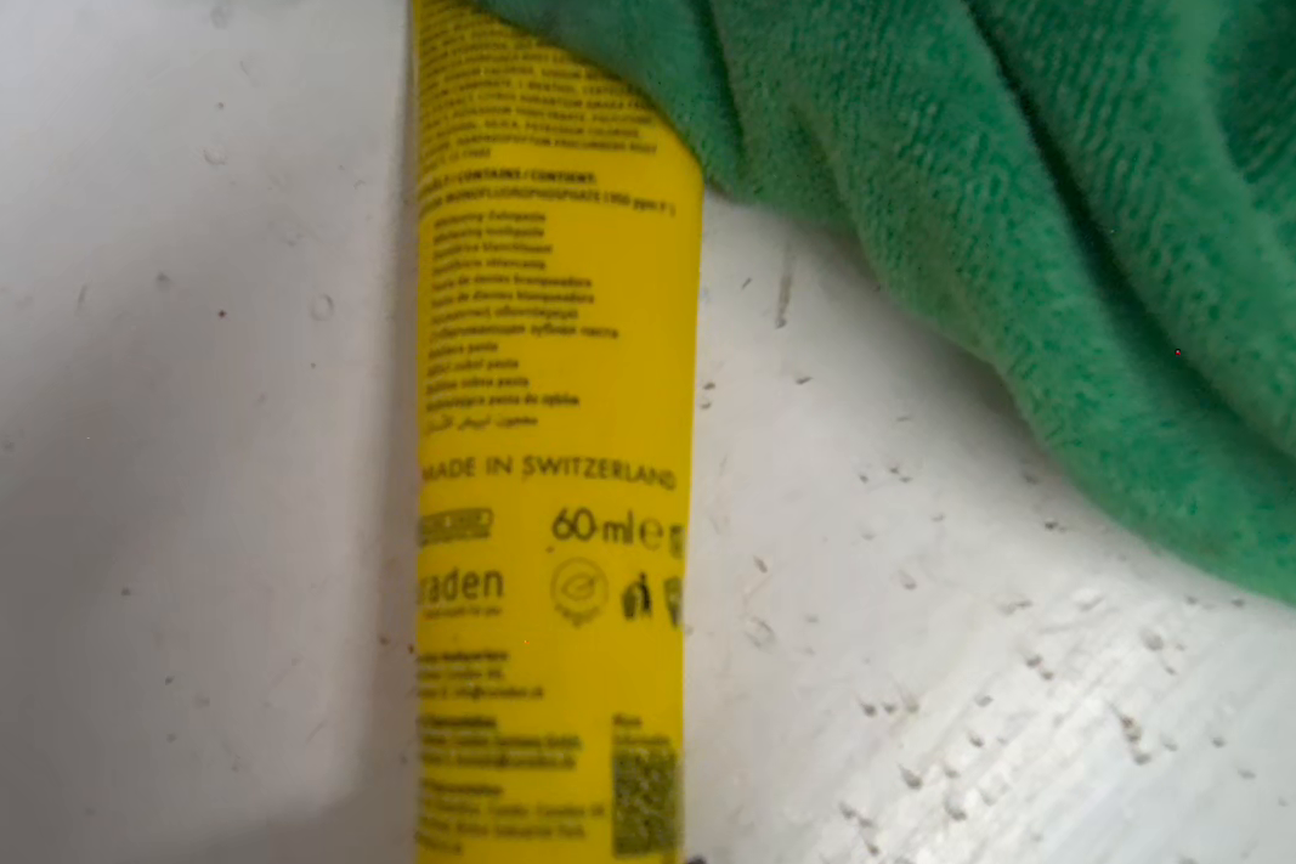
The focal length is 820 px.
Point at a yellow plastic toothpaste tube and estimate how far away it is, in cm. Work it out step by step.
Position in the image: (559, 180)
Edge pixels: (418, 578), (684, 577)
Span in the image = sqrt((684 - 418)^2 + (578 - 577)^2) = 266 px
True span ≈ 3.0 cm
Distance from the camera = focal length * true span / span in the image = 820 * 3.0 / 266 = 9.2 cm
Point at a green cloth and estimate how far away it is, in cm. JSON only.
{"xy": [1232, 99], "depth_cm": 8.1}
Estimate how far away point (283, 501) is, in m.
0.11
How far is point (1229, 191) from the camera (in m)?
0.08
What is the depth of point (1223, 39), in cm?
8.1
